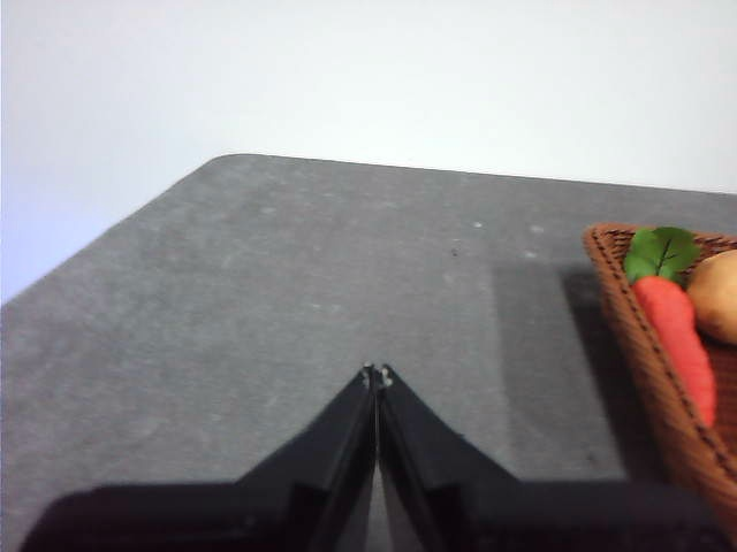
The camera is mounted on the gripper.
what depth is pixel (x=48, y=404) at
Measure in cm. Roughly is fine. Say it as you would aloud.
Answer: thirty centimetres
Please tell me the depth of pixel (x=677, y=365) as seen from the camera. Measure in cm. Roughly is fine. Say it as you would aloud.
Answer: thirty-one centimetres
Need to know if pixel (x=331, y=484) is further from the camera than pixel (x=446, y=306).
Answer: no
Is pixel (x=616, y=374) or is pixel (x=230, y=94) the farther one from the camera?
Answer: pixel (x=230, y=94)
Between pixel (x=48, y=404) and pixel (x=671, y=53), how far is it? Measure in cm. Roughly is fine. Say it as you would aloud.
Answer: seventy-five centimetres
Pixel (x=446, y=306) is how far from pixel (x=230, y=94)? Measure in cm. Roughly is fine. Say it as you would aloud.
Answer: forty-eight centimetres
